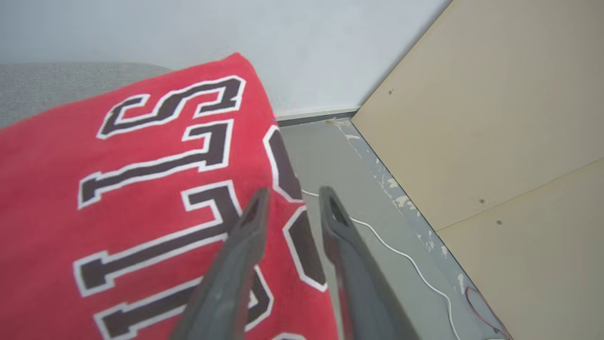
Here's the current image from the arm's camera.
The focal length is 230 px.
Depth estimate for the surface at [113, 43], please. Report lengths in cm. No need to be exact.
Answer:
Approx. 35 centimeters.
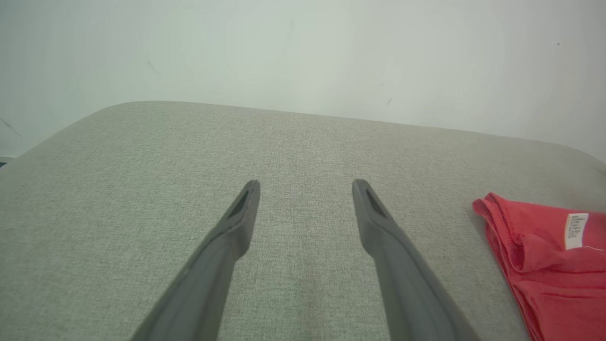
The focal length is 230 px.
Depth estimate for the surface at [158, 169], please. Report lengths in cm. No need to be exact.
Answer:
Approx. 24 centimeters.
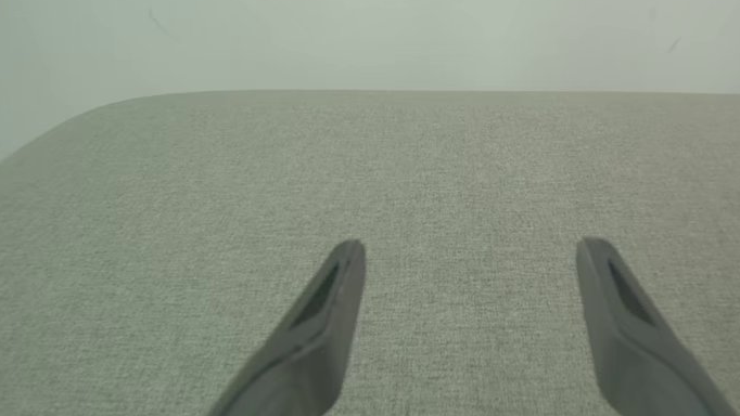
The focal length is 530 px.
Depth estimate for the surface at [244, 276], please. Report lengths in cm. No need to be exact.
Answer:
Approx. 26 centimeters.
